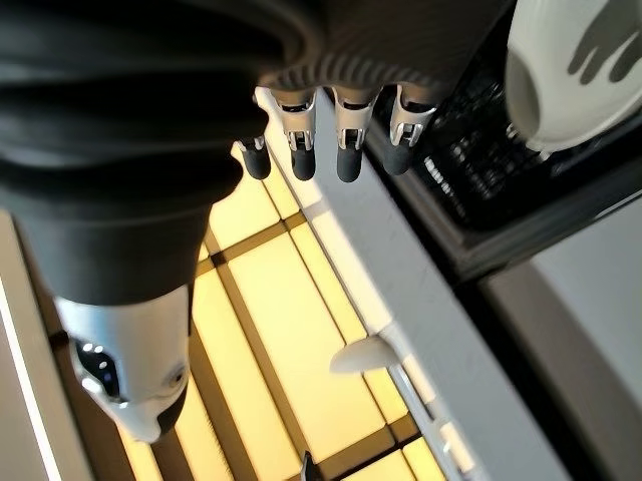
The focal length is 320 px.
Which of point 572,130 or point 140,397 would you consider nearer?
point 140,397

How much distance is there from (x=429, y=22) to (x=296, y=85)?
31 millimetres

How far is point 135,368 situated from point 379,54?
89mm

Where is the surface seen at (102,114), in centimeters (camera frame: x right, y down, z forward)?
(-2.8, -2.0, 4.5)

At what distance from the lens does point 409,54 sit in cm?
7.3

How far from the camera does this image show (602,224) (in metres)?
0.228

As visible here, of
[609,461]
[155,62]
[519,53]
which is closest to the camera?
[155,62]

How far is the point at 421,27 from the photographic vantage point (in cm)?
6.6

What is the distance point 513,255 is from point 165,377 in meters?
0.240

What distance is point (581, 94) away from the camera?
0.731ft

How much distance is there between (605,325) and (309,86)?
0.252 m

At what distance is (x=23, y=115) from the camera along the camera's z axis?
4.5 centimetres

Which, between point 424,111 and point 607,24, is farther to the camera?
point 607,24

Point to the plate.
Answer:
(572,65)

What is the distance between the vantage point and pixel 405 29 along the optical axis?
0.066m

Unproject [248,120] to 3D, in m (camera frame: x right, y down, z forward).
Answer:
(-0.011, -0.026, 0.061)

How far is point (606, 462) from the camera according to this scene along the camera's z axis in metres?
0.193

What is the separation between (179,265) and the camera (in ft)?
0.211
